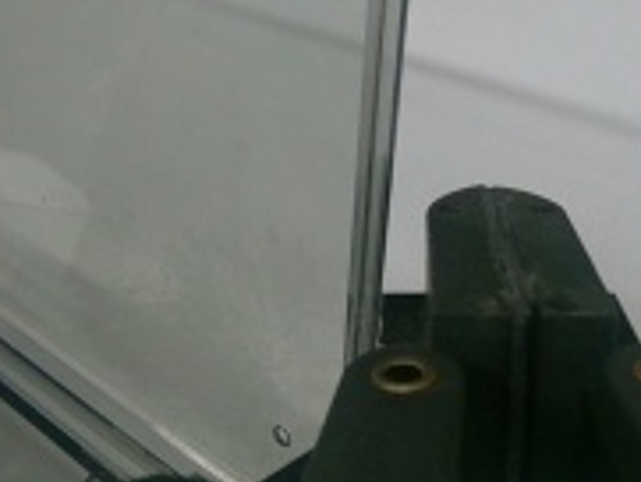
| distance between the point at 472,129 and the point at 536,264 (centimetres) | 13.3 |
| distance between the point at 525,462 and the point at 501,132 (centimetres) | 14.2 |
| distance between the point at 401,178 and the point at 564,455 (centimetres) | 13.8 |
